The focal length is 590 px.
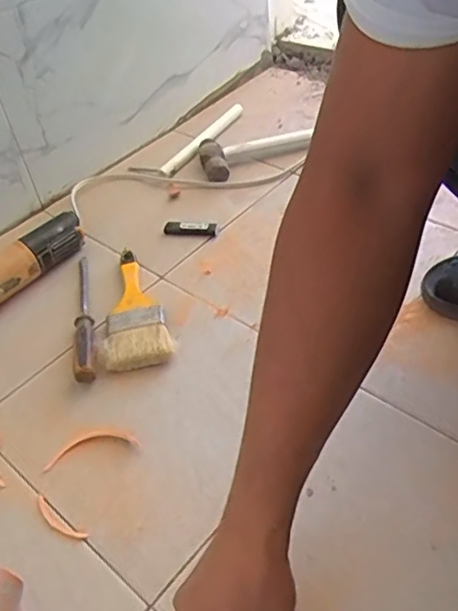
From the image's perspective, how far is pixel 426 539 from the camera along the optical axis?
51.6cm

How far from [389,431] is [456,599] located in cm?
15.8

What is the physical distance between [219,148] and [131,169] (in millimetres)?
175

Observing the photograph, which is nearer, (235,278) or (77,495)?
(77,495)

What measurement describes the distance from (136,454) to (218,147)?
575mm

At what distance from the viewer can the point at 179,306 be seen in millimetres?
752

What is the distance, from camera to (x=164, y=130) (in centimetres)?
109.1

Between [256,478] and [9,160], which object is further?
[9,160]

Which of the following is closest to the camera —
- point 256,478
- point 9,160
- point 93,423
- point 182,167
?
point 256,478

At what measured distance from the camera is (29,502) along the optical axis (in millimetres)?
584

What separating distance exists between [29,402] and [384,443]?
1.293 feet

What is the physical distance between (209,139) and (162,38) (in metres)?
0.189

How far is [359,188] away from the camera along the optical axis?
1.201 feet

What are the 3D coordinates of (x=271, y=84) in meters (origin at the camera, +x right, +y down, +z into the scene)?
(0.085, -0.443, 1.173)

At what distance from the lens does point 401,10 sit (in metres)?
0.290

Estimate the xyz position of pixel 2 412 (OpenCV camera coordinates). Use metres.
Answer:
(-0.258, 0.122, 0.668)

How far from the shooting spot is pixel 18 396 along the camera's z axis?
686mm

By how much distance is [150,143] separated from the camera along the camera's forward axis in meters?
1.074

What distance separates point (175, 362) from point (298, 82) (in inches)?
28.37

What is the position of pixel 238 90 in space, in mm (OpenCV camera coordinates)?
(19, -427, 1162)

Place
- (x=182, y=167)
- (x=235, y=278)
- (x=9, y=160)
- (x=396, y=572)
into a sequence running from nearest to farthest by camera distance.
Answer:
(x=396, y=572) < (x=235, y=278) < (x=9, y=160) < (x=182, y=167)

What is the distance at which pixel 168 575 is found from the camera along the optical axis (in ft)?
1.710

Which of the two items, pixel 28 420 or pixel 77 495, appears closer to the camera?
pixel 77 495
